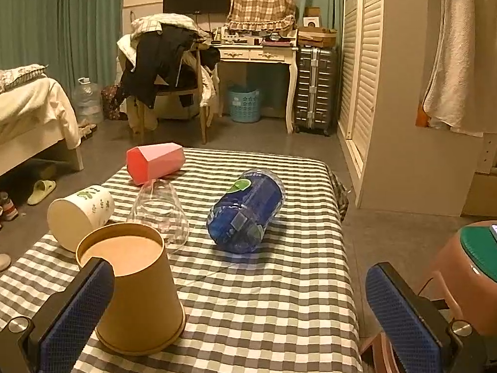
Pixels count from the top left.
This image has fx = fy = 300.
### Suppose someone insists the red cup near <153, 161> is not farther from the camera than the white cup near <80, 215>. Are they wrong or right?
Wrong

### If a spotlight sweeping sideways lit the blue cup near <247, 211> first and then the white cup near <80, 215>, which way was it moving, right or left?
Left

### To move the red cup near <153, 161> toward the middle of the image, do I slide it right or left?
Right

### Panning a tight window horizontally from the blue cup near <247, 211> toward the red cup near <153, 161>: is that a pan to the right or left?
Left

